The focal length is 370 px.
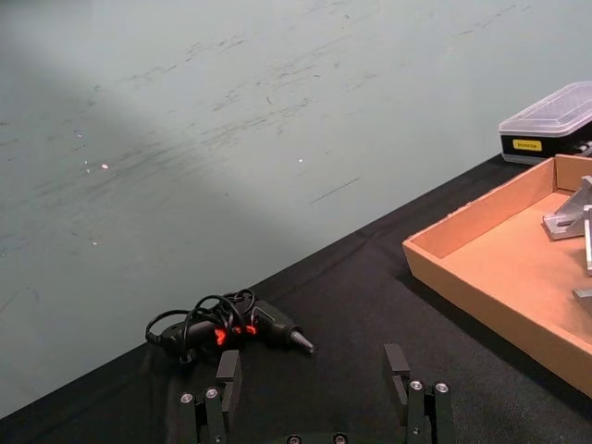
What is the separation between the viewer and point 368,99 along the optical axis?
2.313ft

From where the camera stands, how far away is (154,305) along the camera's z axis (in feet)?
2.28

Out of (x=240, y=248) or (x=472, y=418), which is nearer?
(x=472, y=418)

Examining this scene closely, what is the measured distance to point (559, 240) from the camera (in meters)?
0.32

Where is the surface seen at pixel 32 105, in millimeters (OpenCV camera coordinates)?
(-401, -168, 547)

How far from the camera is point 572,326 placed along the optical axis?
24.4 centimetres

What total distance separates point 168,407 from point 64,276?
43.4 cm

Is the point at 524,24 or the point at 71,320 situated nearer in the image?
the point at 71,320

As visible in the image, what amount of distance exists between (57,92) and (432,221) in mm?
573

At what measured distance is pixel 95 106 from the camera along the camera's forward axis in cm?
57.2

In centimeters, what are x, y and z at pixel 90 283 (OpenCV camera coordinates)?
(-37.0, 12.0, 64.6)

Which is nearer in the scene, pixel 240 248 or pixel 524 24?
pixel 240 248

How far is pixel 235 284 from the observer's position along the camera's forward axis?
2.411 ft

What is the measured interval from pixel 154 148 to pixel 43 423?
1.347ft

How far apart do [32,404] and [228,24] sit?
0.58 metres

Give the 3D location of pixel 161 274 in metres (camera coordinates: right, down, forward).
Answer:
(-0.255, 0.108, 0.681)

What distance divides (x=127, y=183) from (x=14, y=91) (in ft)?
0.66

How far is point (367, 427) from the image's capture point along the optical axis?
236 millimetres

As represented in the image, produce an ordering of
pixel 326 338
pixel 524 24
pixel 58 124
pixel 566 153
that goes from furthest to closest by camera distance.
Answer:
pixel 524 24
pixel 58 124
pixel 566 153
pixel 326 338

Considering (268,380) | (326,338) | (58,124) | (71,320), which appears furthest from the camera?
(71,320)

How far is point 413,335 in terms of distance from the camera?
289mm

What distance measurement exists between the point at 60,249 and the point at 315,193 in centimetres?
46.6

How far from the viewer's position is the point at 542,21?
0.77m
